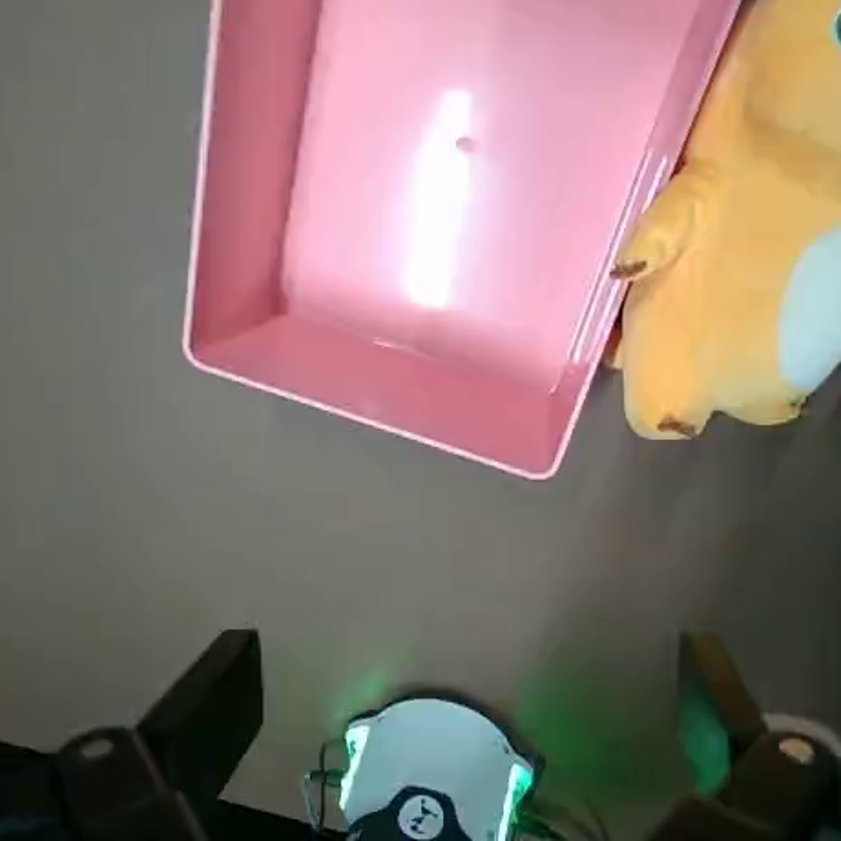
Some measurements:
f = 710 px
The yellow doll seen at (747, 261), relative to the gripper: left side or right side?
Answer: To center on the yellow doll seen at (747, 261), the arm must translate right.
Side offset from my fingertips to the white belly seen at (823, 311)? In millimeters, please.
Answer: The side-to-side move that centers the gripper on the white belly seen at (823, 311) is 158 mm right.
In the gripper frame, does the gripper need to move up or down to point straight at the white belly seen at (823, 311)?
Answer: In the gripper's own frame, the vertical direction toward the white belly seen at (823, 311) is up.
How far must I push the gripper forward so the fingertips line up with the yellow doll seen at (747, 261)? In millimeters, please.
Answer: The forward distance from the fingertips along the gripper's pointing direction to the yellow doll seen at (747, 261) is 202 mm.
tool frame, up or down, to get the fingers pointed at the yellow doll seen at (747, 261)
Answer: To aim directly at the yellow doll seen at (747, 261), the end effector must shift, in its own frame, up.
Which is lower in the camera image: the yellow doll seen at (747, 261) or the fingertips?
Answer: In the camera image, the fingertips appear lower than the yellow doll seen at (747, 261).
